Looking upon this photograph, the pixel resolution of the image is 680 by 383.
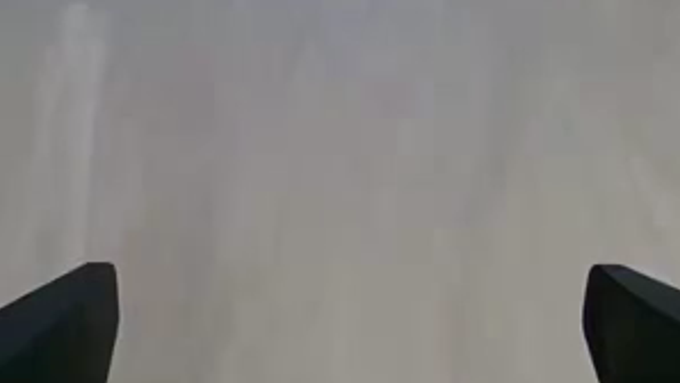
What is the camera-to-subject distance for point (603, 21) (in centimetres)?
26.1

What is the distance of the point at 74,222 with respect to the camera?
0.670 feet

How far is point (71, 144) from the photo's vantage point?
222 mm

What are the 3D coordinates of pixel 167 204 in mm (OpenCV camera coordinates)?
(-50, 4, 209)

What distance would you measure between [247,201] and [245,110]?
0.036m

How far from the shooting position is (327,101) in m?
0.235

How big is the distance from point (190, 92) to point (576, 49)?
0.128 meters

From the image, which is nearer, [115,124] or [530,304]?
[530,304]

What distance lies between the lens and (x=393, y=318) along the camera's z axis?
18.9 centimetres

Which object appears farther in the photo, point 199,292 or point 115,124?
point 115,124

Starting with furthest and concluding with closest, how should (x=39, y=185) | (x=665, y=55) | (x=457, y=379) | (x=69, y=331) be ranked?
(x=665, y=55)
(x=39, y=185)
(x=457, y=379)
(x=69, y=331)

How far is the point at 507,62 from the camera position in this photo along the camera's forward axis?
24.7 centimetres

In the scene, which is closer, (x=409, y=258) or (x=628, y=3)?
(x=409, y=258)

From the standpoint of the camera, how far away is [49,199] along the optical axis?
209mm

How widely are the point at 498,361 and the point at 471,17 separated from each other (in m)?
0.128

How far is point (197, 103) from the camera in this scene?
0.766ft

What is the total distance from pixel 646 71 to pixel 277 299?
142mm

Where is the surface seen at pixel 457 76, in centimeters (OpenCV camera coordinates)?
(3.7, -3.7, 24.3)

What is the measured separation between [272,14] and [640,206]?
13.5cm

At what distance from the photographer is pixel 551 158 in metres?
0.223

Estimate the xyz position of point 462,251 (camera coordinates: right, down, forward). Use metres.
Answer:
(0.032, 0.016, 0.202)

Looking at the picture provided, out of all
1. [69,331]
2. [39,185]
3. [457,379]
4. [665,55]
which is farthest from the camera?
[665,55]

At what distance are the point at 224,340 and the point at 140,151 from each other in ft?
0.229
